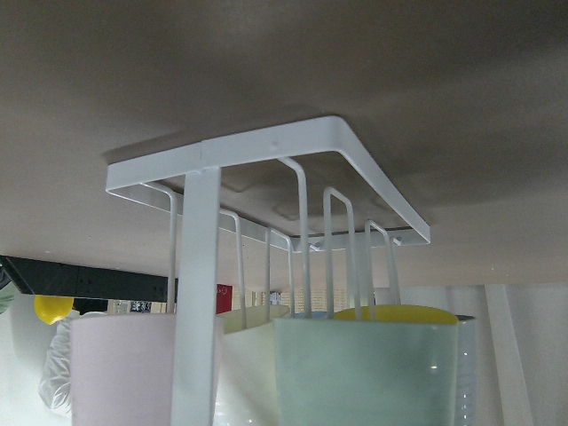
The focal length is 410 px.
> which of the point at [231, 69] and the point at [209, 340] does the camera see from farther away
the point at [209, 340]
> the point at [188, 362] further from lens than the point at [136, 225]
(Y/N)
N
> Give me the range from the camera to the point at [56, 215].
~32.0 centimetres
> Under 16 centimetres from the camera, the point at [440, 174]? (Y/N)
N
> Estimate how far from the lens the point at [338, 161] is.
~20.9 centimetres
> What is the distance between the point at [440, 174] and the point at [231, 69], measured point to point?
~14.1 centimetres
